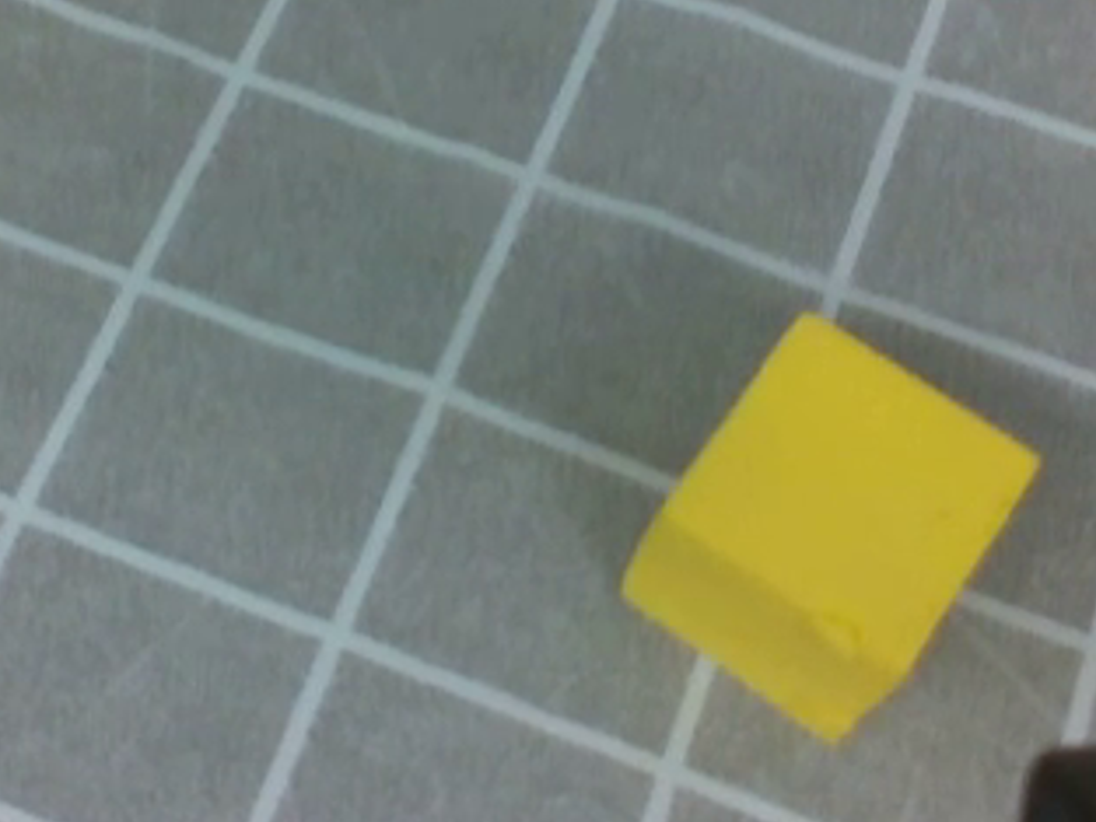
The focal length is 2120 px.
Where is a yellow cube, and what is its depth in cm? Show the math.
Position in the image: (849, 498)
Opposite edges: (732, 670), (923, 384)
Size in pixels = sqrt((923 - 732)^2 + (670 - 384)^2) = 344 px
Actual size ≈ 4.6 cm
Distance = focal length * actual size / size in pixels = 2120 * 4.6 / 344 = 28.3 cm
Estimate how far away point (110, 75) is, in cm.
32.5
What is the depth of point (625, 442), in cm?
30.2
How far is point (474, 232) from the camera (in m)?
0.315
